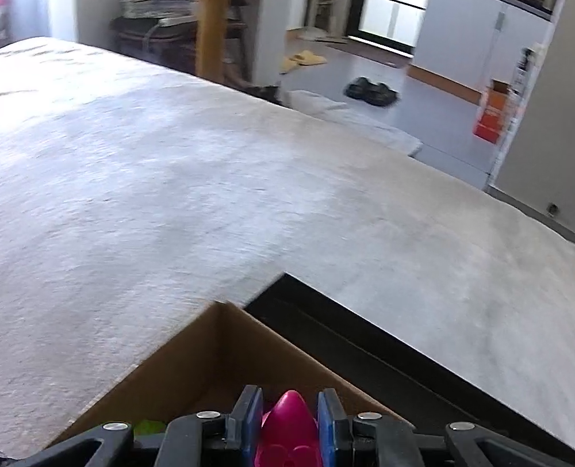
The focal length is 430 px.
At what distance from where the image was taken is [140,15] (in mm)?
1390

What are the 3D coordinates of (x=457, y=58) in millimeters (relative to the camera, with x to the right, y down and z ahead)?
(993, -1068, 2257)

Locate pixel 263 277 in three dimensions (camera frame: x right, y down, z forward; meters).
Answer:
(-0.023, 0.042, 0.410)

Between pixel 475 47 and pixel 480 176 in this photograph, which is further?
pixel 475 47

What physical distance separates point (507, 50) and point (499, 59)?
76 mm

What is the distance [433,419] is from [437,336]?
10.3cm

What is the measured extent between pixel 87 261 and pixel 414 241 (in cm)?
36.9

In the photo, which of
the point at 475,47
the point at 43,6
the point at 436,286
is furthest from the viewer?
the point at 475,47

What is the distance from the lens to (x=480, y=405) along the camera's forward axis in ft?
0.974

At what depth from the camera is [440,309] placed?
42.0 cm

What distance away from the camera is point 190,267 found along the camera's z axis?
407 mm

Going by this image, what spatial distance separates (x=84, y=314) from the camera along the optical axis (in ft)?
1.131

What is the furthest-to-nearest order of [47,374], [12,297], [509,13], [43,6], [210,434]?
[509,13] > [43,6] > [12,297] > [47,374] > [210,434]

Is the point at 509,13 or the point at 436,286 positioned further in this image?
the point at 509,13

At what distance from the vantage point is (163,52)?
1.341m

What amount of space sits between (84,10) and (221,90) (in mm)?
1019

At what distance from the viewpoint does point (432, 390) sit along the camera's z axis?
0.322 m

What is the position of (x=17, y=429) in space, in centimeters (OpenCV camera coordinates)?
(-20.8, 14.1, 25.3)

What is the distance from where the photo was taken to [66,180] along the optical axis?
0.510m

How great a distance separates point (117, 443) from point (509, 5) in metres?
2.600

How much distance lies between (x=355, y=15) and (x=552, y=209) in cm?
222.4

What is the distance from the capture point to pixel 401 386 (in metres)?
0.325

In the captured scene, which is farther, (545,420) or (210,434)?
(545,420)
